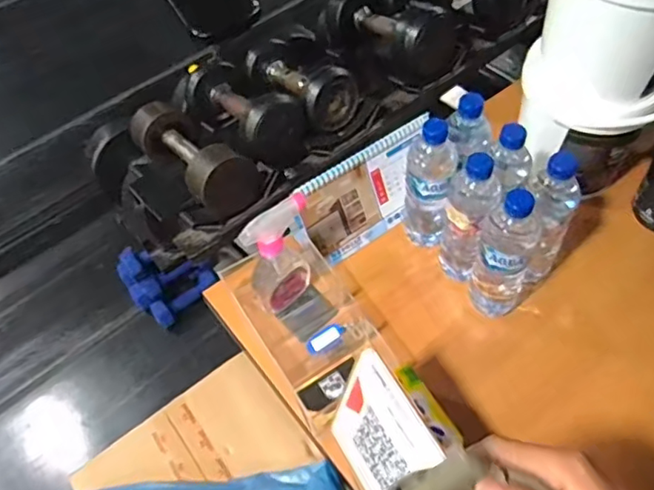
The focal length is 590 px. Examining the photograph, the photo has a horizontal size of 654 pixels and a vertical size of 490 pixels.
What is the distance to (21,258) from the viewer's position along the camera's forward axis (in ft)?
7.553

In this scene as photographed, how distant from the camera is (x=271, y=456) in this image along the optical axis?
2.629 ft

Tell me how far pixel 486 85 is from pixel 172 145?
1.652m

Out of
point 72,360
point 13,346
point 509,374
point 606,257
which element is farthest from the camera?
point 13,346

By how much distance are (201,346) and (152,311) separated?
19.6 centimetres

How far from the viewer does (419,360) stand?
2.544 ft

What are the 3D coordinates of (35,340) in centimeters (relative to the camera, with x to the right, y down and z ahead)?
(-91.5, 29.5, 194.0)

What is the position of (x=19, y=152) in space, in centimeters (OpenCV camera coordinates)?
(-117.8, -36.3, 230.5)

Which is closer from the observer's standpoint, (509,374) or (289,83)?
(509,374)

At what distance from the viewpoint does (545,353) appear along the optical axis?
77.6 cm

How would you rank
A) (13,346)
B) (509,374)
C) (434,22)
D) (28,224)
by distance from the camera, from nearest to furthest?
1. (509,374)
2. (434,22)
3. (13,346)
4. (28,224)

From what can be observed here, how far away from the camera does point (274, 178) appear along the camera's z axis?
0.906 metres

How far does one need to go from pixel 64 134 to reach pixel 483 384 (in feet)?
6.729

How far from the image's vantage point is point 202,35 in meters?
1.930

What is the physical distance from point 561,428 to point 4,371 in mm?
1686

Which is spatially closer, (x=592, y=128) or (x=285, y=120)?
(x=592, y=128)

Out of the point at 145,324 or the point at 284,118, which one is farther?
the point at 145,324

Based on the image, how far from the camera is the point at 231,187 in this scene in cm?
85.0

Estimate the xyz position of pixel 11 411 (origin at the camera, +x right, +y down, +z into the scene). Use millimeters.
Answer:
(-837, 437, 1663)

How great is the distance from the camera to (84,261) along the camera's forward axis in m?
2.016

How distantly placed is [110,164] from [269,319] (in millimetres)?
682

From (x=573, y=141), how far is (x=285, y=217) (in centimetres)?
43.3

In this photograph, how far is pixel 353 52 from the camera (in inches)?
46.46
